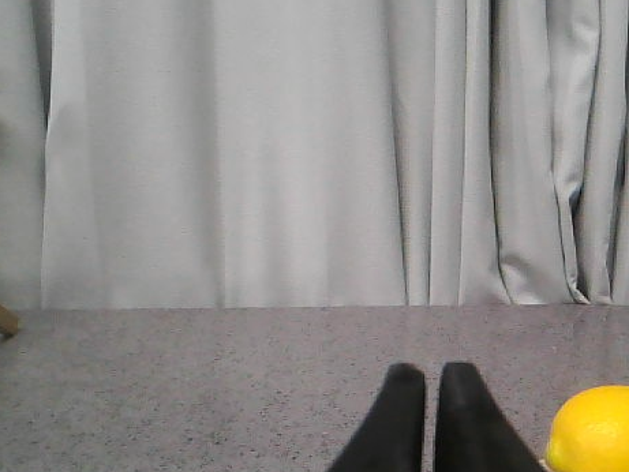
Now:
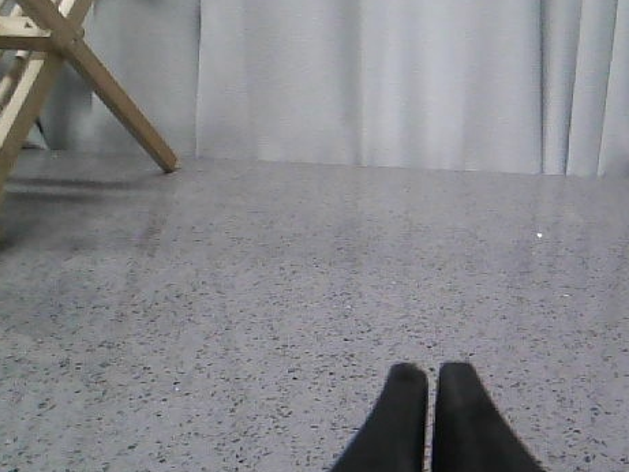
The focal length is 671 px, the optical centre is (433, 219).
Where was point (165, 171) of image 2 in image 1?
[5, 336]
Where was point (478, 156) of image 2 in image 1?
[343, 291]
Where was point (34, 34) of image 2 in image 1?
out of view
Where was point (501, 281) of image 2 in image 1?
hidden
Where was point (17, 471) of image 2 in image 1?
out of view
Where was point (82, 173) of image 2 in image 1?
out of view
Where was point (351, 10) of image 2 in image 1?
[207, 156]
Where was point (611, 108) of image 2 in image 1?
[467, 243]
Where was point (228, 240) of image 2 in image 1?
[69, 438]
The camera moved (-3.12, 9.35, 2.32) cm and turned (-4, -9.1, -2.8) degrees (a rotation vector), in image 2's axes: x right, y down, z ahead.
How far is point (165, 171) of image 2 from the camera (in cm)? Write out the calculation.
Match in image 1: (5, 336)
Lens distortion: small
With the camera's turn undone = (5, 336) rotated by (4, 9.1, 2.8) degrees = (141, 264)
Disparity in y = 264 - 171 = 93 px
Pixels from centre = 264 - 219 = 45 px
Depth = (focal length × move down - pixels from centre × move ahead) / disparity = (671 × 9.35 - 45 × 2.32) / 93 = (6273.85 - 104.4) / 93 = 6169.45 / 93 = 66.3 cm
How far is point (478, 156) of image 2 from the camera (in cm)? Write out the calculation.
Match in image 1: (343, 291)
Lens distortion: small
With the camera's turn undone = (343, 291) rotated by (4, 9.1, 2.8) degrees = (448, 242)
Disparity in y = 242 - 156 = 86 px
Pixels from centre = 242 - 219 = 23 px
Depth = (focal length × move down - pixels from centre × move ahead) / disparity = (671 × 9.35 - 23 × 2.32) / 86 = (6273.85 - 53.36) / 86 = 6220.49 / 86 = 72.3 cm
